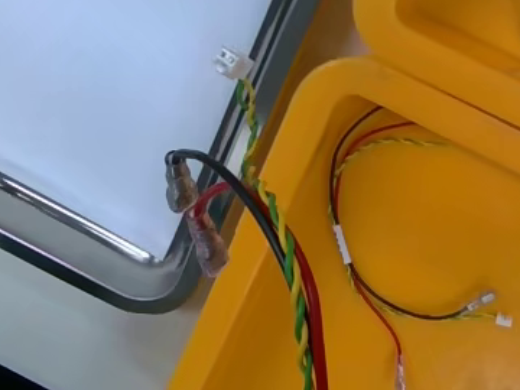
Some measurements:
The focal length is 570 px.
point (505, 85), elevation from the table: 6 cm
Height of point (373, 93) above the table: 7 cm
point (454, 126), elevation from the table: 7 cm
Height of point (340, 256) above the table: 0 cm
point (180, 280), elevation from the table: 3 cm
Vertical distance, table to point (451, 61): 7 cm
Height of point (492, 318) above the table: 0 cm
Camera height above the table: 28 cm
